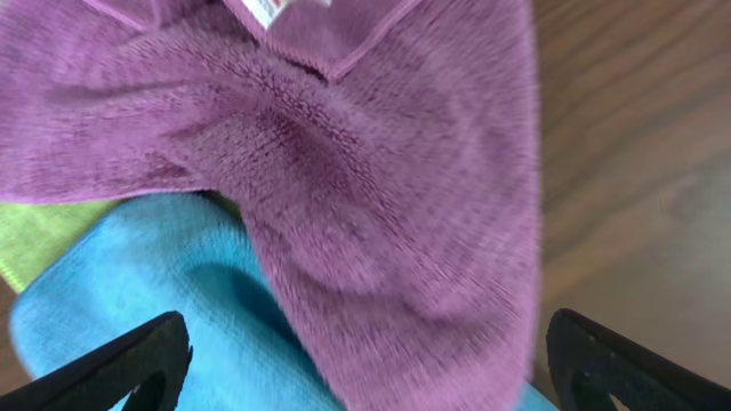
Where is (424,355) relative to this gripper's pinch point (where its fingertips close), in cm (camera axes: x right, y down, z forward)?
(2.3, 2.1, 4.1)

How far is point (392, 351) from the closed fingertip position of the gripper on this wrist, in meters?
0.046

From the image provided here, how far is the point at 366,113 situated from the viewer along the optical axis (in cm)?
14.7

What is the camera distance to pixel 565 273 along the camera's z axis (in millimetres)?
170

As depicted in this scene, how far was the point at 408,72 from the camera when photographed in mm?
150

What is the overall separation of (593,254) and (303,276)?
0.434 ft

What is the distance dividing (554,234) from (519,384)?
0.224ft

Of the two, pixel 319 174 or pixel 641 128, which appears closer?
pixel 319 174

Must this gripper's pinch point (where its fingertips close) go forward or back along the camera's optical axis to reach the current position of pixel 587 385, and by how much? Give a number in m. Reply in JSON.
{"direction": "back", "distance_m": 0.017}

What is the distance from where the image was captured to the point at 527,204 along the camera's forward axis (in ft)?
0.496

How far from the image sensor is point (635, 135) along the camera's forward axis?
16.9 cm

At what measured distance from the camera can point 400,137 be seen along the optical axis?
0.147m

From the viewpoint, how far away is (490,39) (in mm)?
156

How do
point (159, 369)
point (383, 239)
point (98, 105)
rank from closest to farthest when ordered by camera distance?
point (159, 369) < point (383, 239) < point (98, 105)

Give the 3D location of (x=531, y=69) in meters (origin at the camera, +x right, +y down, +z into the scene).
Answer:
(0.073, -0.058, 0.159)

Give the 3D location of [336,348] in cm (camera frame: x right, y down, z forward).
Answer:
(-0.9, 5.2, 13.4)

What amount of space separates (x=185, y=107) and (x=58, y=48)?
69 mm

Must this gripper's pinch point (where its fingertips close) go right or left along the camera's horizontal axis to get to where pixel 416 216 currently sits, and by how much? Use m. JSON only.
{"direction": "right", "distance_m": 0.021}

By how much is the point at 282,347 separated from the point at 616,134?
0.173 meters

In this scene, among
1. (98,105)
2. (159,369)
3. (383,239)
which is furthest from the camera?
(98,105)

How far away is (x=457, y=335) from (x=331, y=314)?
0.048m

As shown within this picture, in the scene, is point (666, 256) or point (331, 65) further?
point (666, 256)

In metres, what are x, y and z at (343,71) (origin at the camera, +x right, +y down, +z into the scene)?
(-0.007, -0.053, 0.147)

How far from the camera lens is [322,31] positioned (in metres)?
0.149

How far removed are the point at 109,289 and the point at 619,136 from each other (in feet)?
0.770

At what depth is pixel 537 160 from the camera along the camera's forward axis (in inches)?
6.71

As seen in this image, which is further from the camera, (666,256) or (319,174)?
(666,256)
